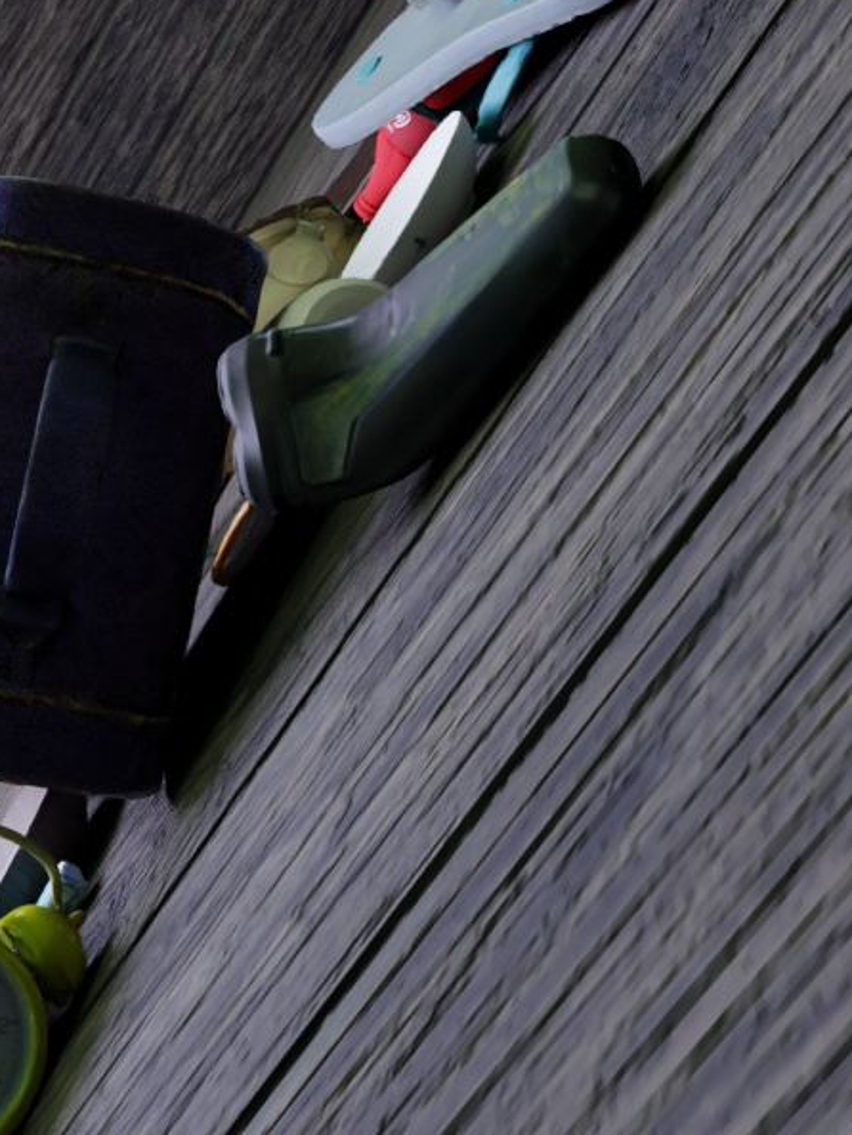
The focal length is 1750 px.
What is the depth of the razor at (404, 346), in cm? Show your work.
Edges: (234, 442), (641, 186)
Real span across the view ≈ 13.6 cm
Span in the image = √((641 − 234)² + (442 − 186)²) = 481 px
Distance = focal length × real span / span in the image = 1750 × 13.6 / 481 = 49.5 cm
